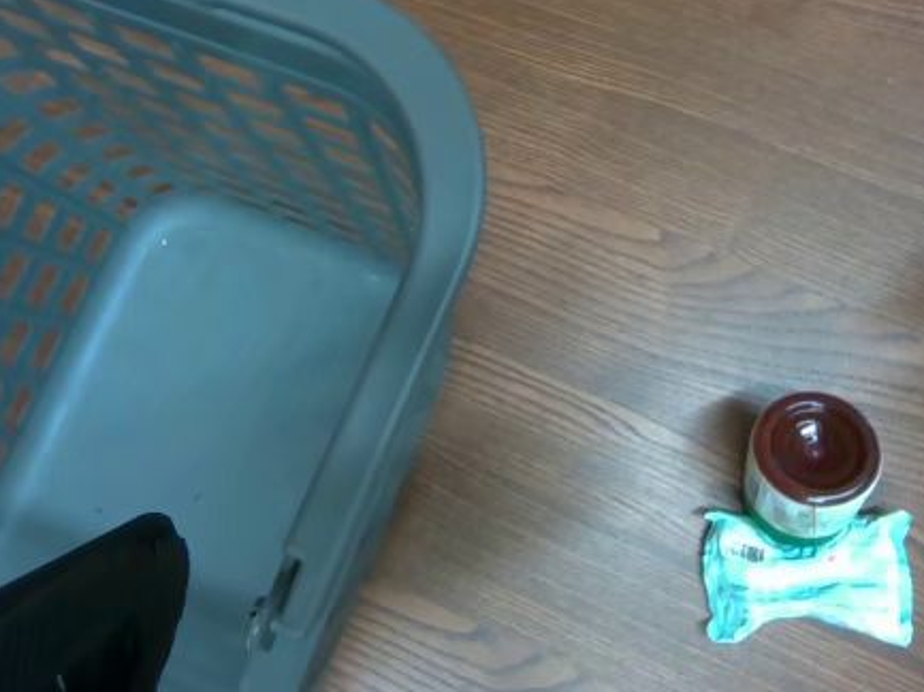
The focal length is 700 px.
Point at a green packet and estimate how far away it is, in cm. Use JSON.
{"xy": [837, 582], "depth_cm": 40.8}
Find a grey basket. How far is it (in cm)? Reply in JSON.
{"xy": [173, 159], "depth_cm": 39.8}
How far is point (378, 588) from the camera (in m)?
0.44
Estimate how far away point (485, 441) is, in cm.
45.5
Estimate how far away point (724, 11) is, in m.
0.51
